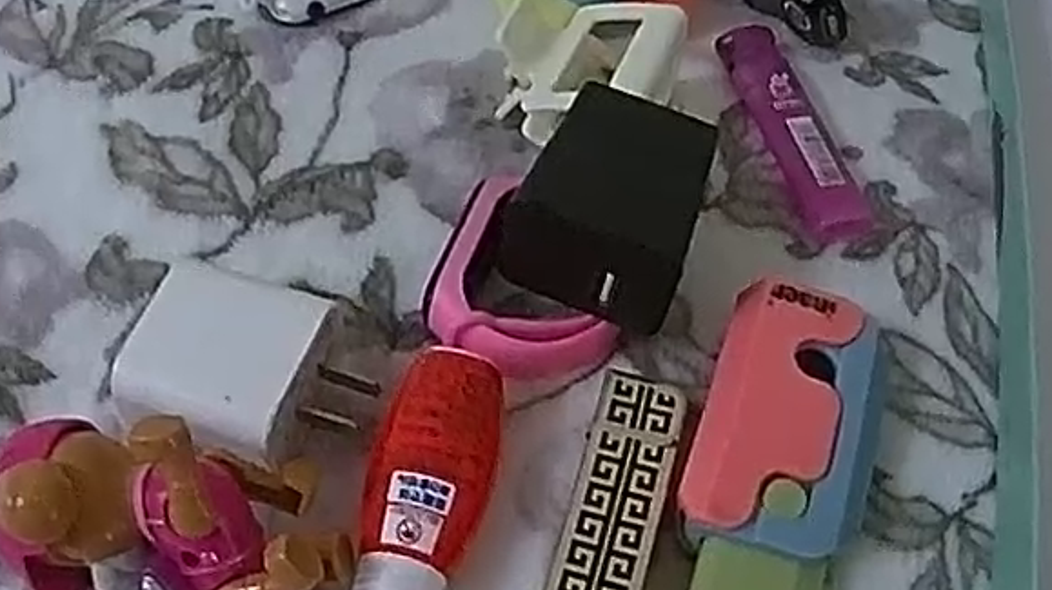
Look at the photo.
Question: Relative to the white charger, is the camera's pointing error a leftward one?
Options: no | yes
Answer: no

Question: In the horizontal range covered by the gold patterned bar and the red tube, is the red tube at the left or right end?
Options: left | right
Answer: left

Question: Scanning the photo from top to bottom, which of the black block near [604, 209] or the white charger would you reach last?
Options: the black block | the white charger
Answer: the white charger

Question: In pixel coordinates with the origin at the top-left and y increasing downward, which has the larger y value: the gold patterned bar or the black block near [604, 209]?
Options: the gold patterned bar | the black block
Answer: the gold patterned bar

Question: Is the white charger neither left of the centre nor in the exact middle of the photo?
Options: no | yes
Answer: no

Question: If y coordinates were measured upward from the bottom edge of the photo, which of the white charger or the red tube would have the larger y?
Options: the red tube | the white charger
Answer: the white charger

